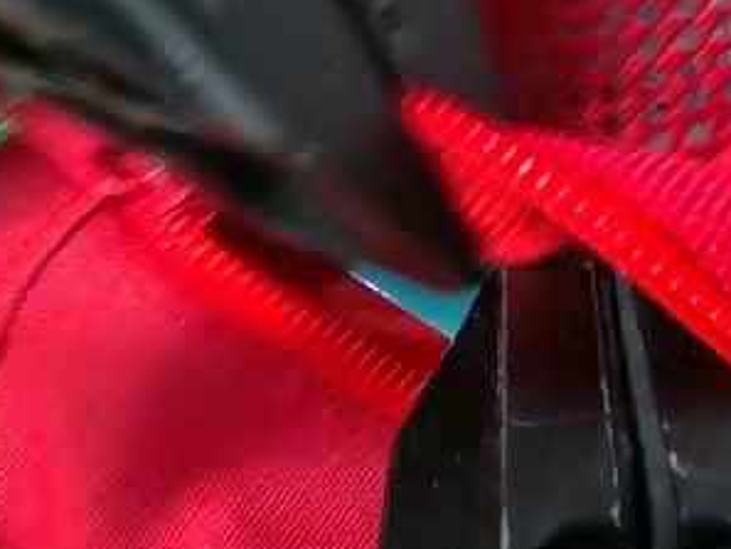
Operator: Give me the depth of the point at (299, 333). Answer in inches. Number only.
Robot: 3.8
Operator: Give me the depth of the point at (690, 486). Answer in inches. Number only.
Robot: 2.2
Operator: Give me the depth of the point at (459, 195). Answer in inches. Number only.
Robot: 2.9
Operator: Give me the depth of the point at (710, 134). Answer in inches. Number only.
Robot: 3.7
